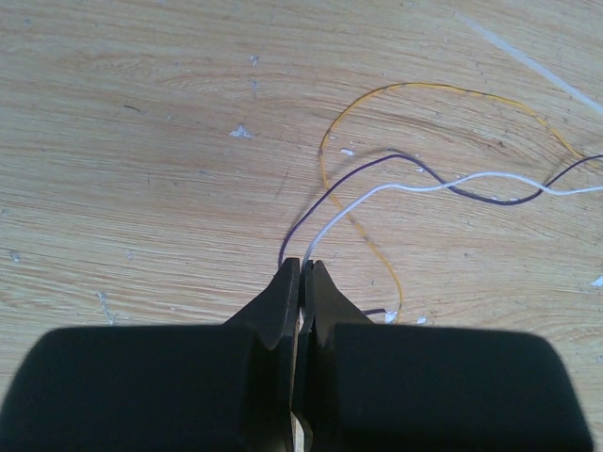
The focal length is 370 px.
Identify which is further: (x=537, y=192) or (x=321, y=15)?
(x=537, y=192)

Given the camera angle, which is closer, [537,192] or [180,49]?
[180,49]

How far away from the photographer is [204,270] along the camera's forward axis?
21.8 cm

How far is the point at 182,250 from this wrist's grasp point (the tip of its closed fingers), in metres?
0.090

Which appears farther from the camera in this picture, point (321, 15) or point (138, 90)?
point (321, 15)

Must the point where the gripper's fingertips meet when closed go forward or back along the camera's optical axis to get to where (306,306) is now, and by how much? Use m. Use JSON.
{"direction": "back", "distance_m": 0.055}

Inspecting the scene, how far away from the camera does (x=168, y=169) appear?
0.209 meters

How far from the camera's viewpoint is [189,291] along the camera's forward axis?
0.712 feet

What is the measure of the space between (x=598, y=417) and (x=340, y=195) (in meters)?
0.289

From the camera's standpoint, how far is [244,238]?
22.2cm

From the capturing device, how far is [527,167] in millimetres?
267

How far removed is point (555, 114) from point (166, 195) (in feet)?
0.917

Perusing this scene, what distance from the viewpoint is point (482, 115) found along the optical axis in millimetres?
256

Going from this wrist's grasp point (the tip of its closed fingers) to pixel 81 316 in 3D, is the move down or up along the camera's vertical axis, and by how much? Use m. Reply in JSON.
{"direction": "down", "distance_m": 0.033}

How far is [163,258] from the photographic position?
0.697 ft

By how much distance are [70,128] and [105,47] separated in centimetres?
4.8

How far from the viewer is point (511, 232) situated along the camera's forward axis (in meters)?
0.267

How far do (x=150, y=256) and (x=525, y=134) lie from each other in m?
0.268

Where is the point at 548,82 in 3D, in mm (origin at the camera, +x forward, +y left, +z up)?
(266, -182, 105)

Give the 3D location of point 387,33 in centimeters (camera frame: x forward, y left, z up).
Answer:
(23.5, -5.6, 12.3)

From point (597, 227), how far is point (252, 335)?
0.343 m

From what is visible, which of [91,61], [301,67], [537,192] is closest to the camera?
[91,61]

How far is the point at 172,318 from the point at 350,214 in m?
0.125

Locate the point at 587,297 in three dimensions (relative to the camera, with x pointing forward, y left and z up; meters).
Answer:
(0.288, -0.228, -0.057)

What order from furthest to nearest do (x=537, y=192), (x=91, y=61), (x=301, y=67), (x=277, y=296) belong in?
(x=537, y=192), (x=301, y=67), (x=91, y=61), (x=277, y=296)

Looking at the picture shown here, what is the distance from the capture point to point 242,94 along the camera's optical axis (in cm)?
21.6

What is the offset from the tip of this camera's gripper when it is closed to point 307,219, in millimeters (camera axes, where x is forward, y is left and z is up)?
(81, -11, 22)
